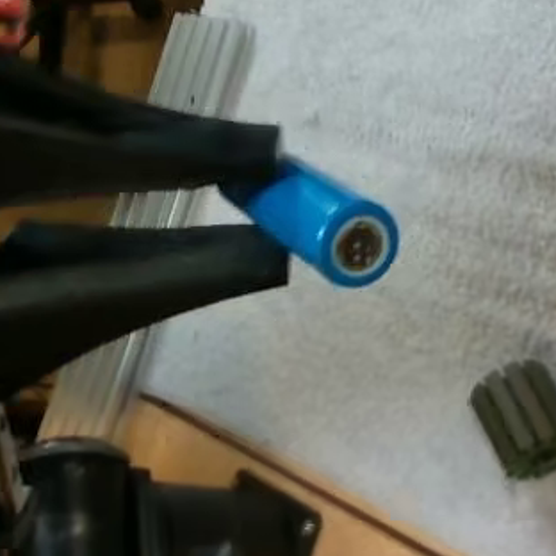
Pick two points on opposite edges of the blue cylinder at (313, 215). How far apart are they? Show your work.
Actual size ≈ 1.7 cm
Edges: (288, 250), (337, 184)
Size in the image = sqrt((337 - 288)^2 + (250 - 184)^2) = 82 px
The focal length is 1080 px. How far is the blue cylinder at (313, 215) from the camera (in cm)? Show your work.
Distance from the camera = focal length * actual size / size in the image = 1080 * 1.7 / 82 = 22.4 cm
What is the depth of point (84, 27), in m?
2.31
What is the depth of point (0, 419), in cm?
25.1
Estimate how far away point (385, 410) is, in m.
0.58
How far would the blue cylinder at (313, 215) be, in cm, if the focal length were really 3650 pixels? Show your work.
Distance from the camera = focal length * actual size / size in the image = 3650 * 1.7 / 82 = 75.7 cm
